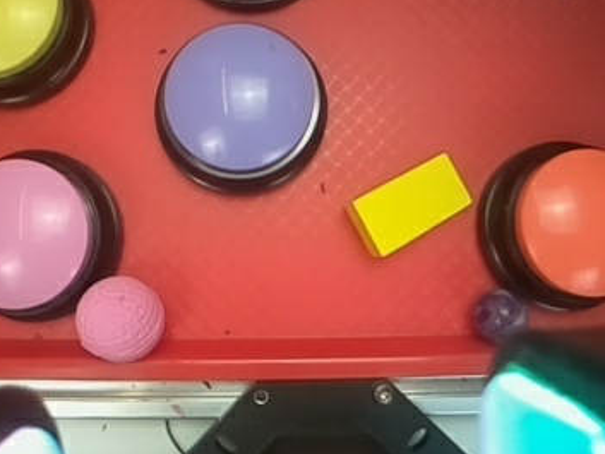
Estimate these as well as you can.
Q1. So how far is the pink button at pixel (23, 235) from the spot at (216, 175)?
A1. about 0.091 m

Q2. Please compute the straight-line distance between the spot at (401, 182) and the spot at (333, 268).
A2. about 0.055 m

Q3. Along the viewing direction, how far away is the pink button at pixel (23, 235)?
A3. about 0.245 m

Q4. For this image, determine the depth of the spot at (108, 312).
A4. about 0.244 m

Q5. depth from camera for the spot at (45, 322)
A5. about 0.277 m

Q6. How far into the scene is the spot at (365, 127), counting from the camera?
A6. about 0.293 m

